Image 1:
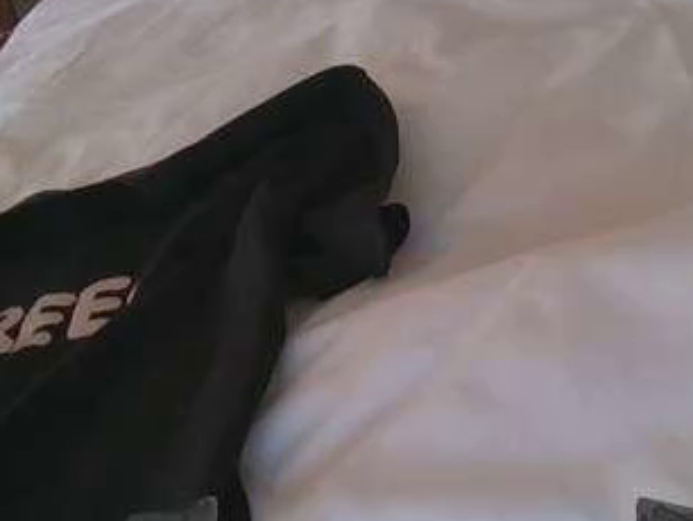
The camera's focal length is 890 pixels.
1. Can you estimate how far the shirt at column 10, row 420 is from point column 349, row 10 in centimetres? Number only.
52.8
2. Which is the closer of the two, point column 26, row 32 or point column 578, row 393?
point column 578, row 393
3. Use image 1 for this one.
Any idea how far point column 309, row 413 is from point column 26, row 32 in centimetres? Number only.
121.7
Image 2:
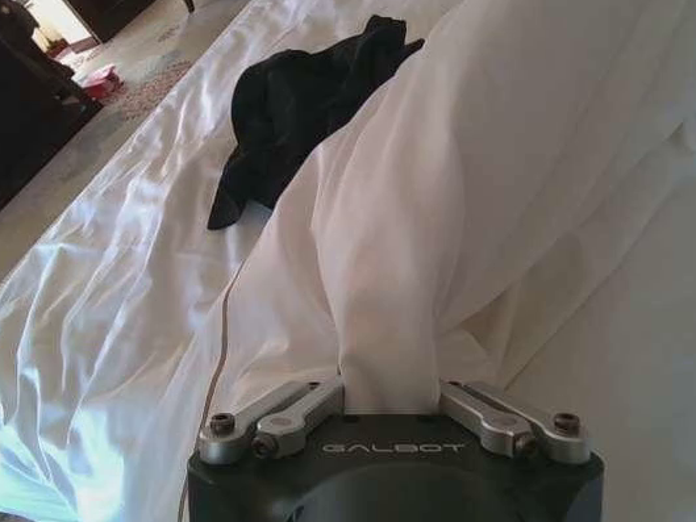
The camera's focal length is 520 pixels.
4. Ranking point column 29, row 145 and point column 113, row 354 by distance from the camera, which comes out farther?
point column 29, row 145
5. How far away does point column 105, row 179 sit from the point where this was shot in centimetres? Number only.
85.4
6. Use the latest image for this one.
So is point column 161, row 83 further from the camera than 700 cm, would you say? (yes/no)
No
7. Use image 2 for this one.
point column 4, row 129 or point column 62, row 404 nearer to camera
point column 62, row 404
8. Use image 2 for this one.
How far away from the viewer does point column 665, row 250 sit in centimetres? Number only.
24.7
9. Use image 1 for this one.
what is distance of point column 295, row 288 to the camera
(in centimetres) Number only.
49.8
